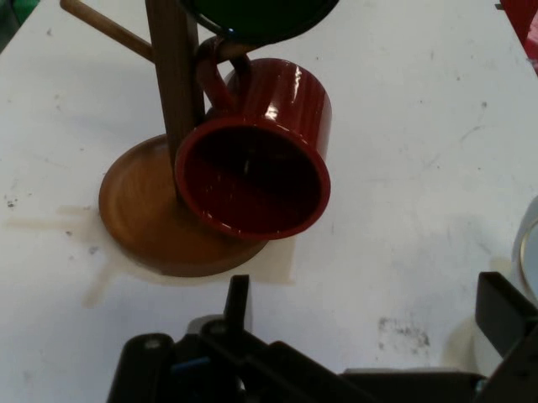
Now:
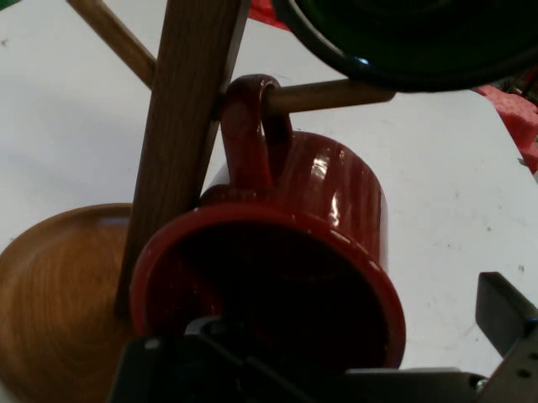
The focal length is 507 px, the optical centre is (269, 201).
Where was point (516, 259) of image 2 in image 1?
[480, 98]
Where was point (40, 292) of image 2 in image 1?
[131, 200]
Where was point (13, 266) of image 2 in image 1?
[110, 189]
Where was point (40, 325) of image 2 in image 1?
[137, 218]
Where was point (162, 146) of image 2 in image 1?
[170, 95]
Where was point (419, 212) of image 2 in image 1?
[397, 81]
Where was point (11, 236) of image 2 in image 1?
[103, 172]
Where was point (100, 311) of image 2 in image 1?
[169, 203]
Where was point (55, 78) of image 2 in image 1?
[94, 50]
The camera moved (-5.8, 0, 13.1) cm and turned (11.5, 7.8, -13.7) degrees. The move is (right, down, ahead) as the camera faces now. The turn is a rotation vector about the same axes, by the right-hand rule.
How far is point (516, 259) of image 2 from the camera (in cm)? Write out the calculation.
Same point in image 1: (480, 98)
Lens distortion: small
With the camera's turn undone = (480, 98) rotated by (-11.5, -7.8, 13.7) degrees = (407, 244)
Shift in x = 407 - 516 = -109 px
Pixels from centre = 407 - 269 = 138 px
Depth = (focal length * move right - pixels from centre * move ahead) / shift = (507 * (-5.8) - 138 * 13.1) / (-109) = (-2940.6 - 1807.8) / (-109) = -4748.4 / (-109) = 43.6 cm
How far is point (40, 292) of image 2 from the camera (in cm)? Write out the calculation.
Same point in image 1: (131, 200)
Lens distortion: small
With the camera's turn undone = (131, 200) rotated by (-11.5, -7.8, 13.7) degrees = (43, 261)
Shift in y = 261 - 292 = -31 px
Pixels from centre = 261 - 201 = 60 px
Depth = (focal length * move down - pixels from centre * move ahead) / shift = (507 * 0 - 60 * 13.1) / (-31) = (0 - 786) / (-31) = -786 / (-31) = 25.4 cm
